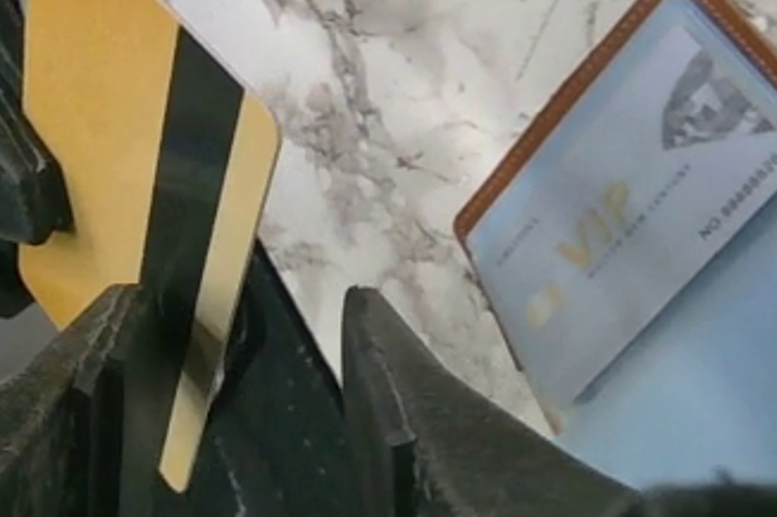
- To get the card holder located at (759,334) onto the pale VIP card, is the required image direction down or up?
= up
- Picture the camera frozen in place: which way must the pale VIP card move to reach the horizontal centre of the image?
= left
